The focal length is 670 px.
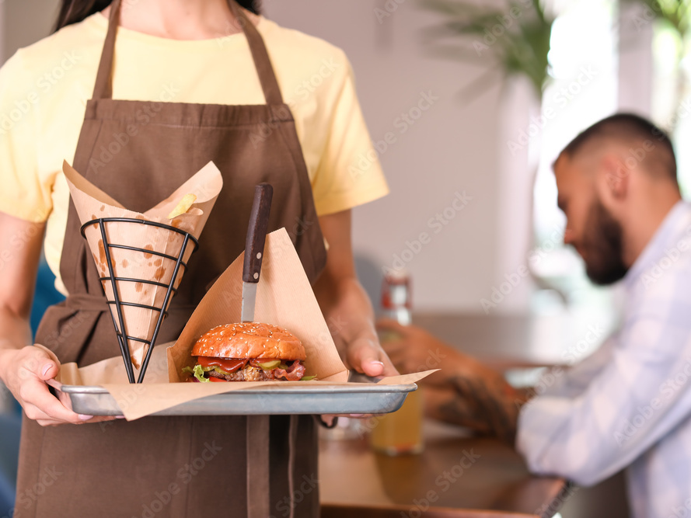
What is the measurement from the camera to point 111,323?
2.81ft

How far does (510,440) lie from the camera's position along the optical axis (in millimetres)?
1492

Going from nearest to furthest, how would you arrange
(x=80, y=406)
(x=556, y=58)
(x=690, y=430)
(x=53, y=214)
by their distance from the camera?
(x=80, y=406) < (x=53, y=214) < (x=690, y=430) < (x=556, y=58)

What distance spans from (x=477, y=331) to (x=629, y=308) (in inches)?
59.7

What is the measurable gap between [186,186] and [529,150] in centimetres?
342

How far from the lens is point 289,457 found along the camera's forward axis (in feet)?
3.03

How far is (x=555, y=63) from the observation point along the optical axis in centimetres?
380

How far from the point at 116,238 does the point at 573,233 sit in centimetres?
126

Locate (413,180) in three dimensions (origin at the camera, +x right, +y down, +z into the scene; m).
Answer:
(0.40, -0.45, 3.86)

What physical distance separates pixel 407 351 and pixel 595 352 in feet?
1.84

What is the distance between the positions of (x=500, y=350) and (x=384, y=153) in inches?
65.6

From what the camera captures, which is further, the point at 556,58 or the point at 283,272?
the point at 556,58

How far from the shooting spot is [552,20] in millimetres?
3147

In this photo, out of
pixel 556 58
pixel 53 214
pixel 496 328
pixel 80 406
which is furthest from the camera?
pixel 556 58

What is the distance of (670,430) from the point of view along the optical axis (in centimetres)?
149

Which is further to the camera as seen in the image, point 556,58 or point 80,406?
point 556,58

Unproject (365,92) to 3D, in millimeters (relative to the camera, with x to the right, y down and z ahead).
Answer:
(117, -965, 3845)

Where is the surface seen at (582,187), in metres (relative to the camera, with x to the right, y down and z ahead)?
(0.57, -0.17, 1.62)

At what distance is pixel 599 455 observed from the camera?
1345 millimetres

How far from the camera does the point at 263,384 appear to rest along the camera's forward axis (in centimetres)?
62

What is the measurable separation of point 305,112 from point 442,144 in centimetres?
302

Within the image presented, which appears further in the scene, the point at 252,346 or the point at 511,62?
the point at 511,62

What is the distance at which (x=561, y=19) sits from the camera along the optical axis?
3805 mm
